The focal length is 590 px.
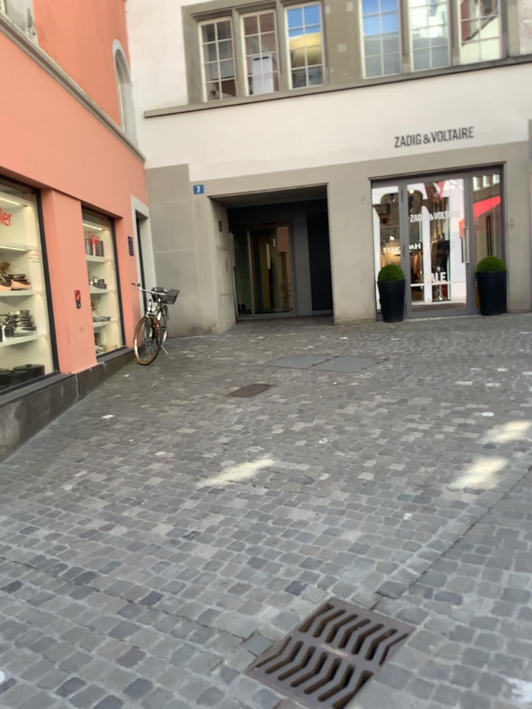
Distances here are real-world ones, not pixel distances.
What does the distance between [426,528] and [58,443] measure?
3.15 metres

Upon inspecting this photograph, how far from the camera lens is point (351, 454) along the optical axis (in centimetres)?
393

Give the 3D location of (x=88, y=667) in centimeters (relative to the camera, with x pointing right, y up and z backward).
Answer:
(-63, -112, -208)

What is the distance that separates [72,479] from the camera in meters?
3.99

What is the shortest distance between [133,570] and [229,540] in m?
0.49

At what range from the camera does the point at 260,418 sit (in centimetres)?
494

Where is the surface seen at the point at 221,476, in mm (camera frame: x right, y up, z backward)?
(-293, -799, -3789)

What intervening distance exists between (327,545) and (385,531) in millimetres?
300

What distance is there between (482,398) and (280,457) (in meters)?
1.91

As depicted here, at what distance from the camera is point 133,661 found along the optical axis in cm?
209

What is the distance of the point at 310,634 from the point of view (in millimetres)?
2182

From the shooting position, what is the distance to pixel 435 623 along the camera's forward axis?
84.7 inches

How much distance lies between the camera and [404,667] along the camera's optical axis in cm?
195

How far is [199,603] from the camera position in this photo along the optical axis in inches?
95.2

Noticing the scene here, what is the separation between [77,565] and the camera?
283cm

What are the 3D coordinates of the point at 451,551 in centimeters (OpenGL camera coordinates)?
(82, -89, -262)

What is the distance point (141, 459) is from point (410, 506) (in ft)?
6.66
